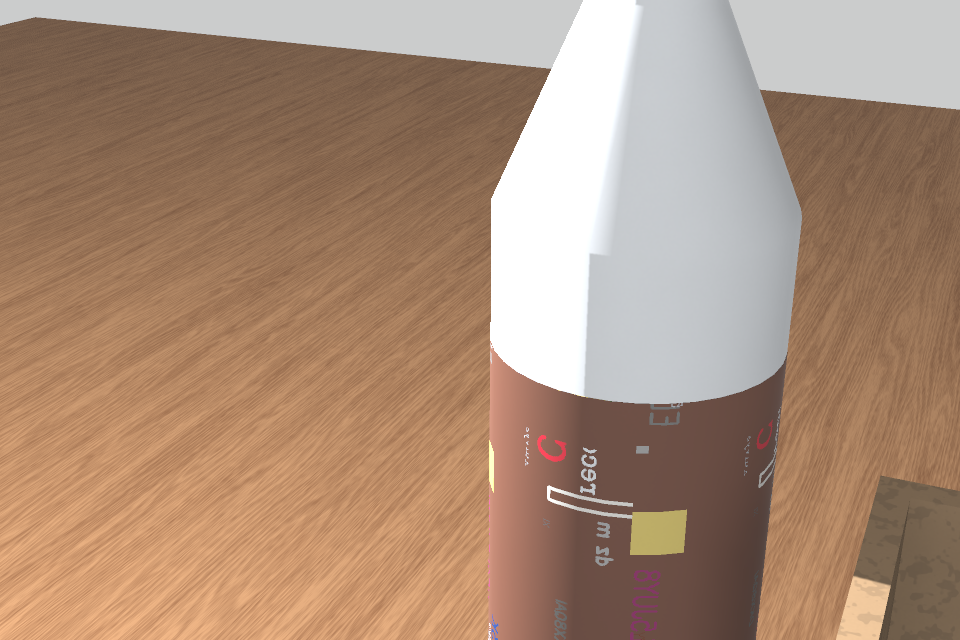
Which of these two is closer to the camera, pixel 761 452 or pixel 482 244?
pixel 761 452

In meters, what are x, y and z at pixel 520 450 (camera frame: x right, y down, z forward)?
(0.010, 0.032, 0.318)

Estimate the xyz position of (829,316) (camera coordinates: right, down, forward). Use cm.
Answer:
(76.4, -0.8, 279.3)

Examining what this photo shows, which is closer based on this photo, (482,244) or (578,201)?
(578,201)

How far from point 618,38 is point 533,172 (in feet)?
0.118

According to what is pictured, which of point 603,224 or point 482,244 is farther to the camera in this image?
point 482,244

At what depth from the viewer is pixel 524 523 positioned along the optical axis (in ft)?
1.066

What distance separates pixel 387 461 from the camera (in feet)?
7.257

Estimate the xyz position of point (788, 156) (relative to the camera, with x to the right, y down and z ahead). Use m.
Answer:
(0.945, -0.501, 3.914)

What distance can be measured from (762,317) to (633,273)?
0.118 feet

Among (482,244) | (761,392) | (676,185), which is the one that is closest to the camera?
(676,185)

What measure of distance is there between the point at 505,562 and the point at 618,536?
40mm

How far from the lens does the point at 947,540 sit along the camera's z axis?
12.42 inches

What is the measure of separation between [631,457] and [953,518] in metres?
0.083

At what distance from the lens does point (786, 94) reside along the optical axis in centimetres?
463.6

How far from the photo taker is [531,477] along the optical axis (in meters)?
0.317

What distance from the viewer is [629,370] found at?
0.961 feet

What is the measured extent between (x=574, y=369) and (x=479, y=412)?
208.7 cm

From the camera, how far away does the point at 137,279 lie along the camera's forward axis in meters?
2.978

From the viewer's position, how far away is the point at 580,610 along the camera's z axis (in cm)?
32.3

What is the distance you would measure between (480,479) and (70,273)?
1344 millimetres

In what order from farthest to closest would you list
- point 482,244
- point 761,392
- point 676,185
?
point 482,244 → point 761,392 → point 676,185

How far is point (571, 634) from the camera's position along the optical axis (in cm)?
32.7
